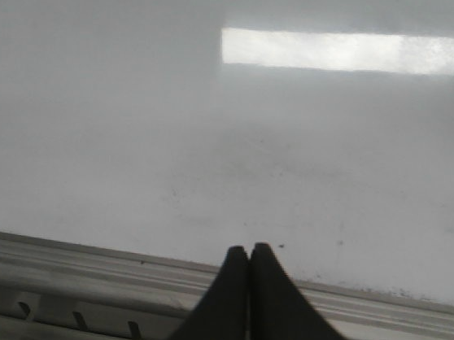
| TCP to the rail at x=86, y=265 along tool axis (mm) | 45 |
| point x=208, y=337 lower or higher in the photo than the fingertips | lower |
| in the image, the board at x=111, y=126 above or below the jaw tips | above |
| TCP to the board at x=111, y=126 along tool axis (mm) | 84 |
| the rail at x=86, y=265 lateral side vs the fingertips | left |
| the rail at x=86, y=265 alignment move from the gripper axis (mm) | left 69, down 27 |
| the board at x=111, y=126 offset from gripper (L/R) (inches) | left 2.6 |
